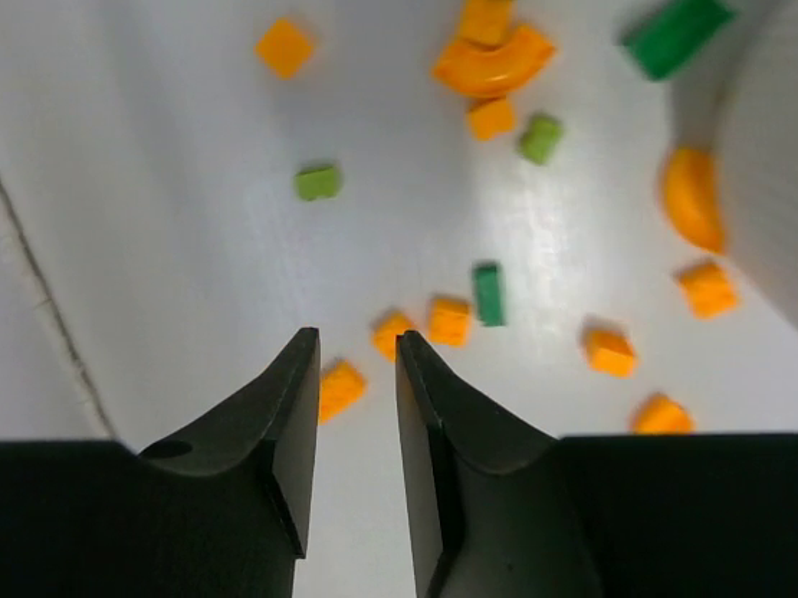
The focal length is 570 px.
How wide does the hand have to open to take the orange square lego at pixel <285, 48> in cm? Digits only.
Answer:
1.7
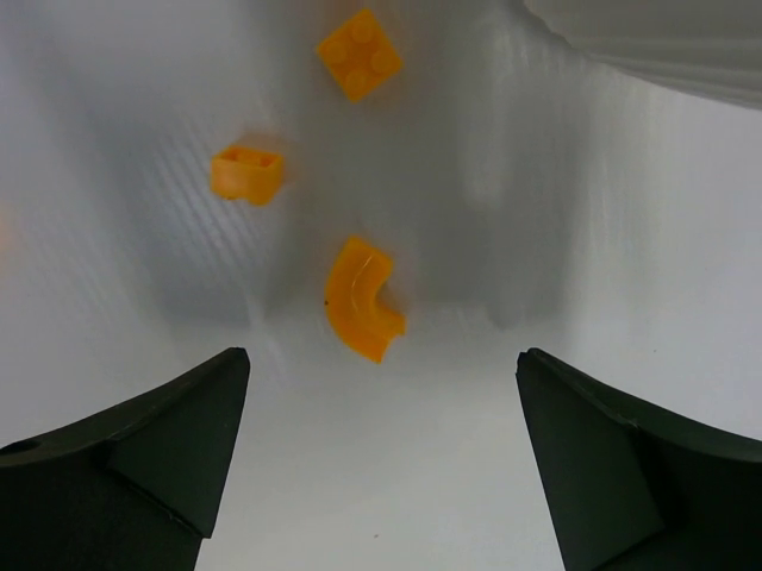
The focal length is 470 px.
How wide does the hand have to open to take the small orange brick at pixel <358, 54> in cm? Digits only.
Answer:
1.6
